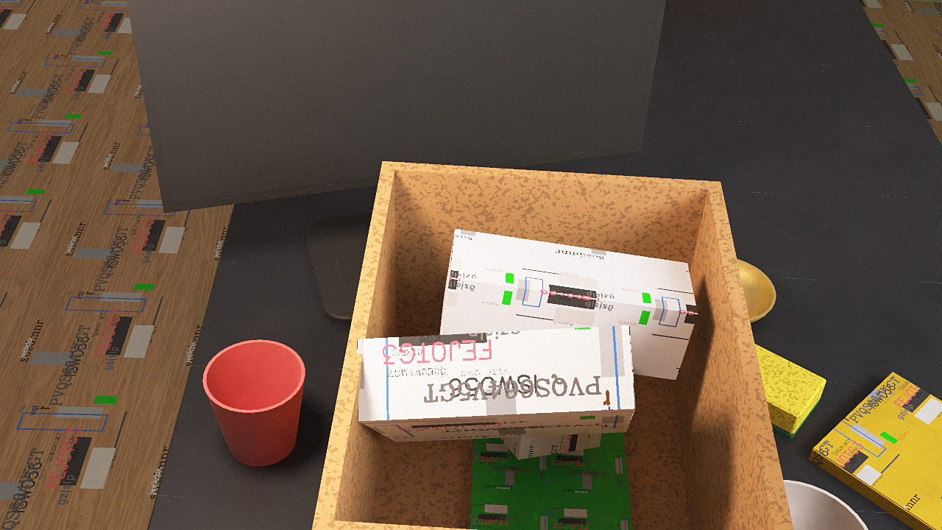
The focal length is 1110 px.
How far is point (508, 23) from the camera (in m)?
1.06
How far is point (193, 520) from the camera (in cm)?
94.8
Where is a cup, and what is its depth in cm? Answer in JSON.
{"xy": [255, 388], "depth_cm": 101.9}
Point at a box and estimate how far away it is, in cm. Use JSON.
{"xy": [570, 294], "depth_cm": 88.9}
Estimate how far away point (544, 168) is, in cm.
136.6
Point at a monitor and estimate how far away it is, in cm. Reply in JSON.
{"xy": [380, 98], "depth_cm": 107.0}
